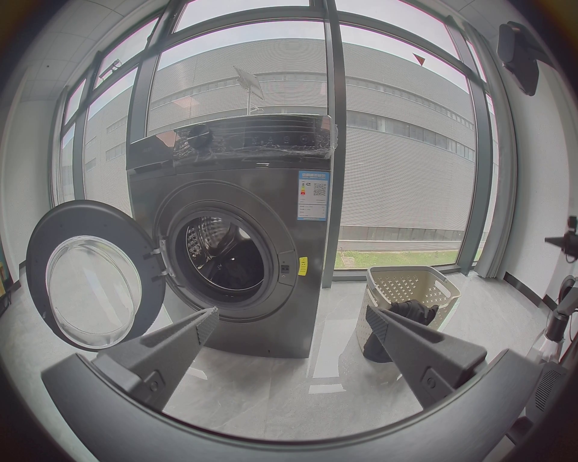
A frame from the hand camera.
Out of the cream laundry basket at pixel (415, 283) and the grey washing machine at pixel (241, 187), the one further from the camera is the cream laundry basket.
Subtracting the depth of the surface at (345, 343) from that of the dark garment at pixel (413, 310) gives -9.7 in.
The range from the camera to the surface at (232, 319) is 18.8 in.
